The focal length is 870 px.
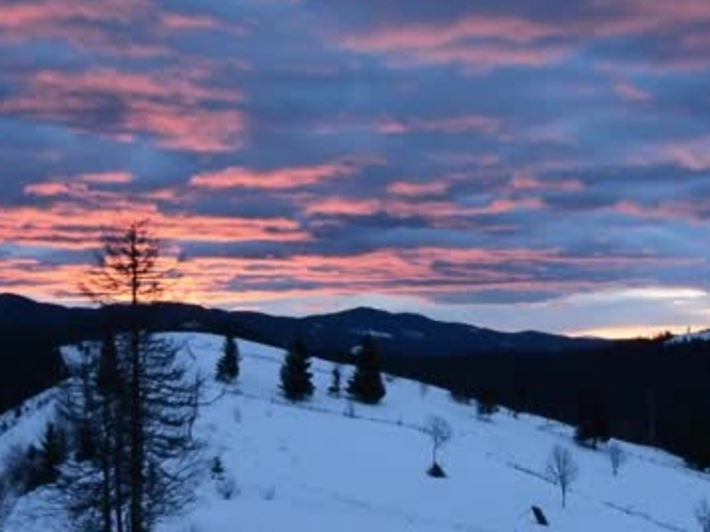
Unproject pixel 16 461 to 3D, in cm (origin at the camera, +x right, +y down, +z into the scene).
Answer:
(-2128, 1245, 5771)

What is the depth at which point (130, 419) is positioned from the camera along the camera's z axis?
72.8 ft

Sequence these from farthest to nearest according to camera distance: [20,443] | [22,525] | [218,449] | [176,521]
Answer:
[20,443] > [218,449] > [22,525] > [176,521]

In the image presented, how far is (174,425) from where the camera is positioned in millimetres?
22735

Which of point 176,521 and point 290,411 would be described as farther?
point 290,411

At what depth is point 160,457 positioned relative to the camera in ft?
74.8

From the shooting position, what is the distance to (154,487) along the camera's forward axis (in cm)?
2229

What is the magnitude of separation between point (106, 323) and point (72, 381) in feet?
12.4

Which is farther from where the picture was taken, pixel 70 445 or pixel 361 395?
pixel 361 395

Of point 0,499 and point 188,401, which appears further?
point 0,499

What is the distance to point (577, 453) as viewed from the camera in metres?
71.0

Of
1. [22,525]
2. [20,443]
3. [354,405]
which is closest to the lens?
[22,525]

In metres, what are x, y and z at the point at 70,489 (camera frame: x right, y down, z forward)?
(-7.70, 6.12, 24.66)

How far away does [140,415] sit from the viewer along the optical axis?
22176mm

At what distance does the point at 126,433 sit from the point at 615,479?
154 feet

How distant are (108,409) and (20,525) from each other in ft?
36.6

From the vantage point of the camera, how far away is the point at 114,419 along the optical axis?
901 inches

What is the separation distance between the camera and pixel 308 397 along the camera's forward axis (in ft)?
246

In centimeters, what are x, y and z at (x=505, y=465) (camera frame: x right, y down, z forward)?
(995, 1323, 5668)

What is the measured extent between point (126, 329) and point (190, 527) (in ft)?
20.9

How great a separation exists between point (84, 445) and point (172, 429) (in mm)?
4154

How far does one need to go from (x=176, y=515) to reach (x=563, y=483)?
92.6 feet

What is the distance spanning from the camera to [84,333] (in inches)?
969
